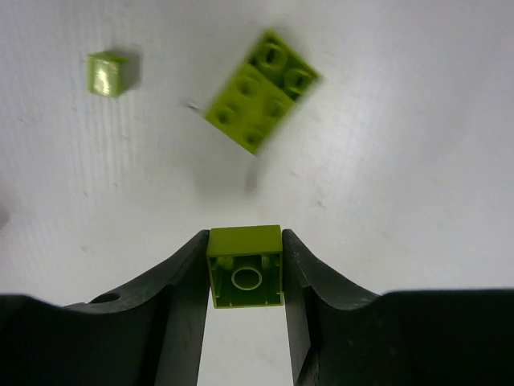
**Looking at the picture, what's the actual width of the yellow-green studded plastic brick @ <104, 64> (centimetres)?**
1.4 centimetres.

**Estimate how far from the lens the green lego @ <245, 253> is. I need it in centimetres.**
12.4 centimetres.

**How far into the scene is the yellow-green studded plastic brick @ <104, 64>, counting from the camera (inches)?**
5.3 inches.

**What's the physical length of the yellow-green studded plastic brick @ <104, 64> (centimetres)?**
1.9 centimetres.

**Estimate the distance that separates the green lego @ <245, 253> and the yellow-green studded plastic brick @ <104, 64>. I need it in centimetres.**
10.0 centimetres.

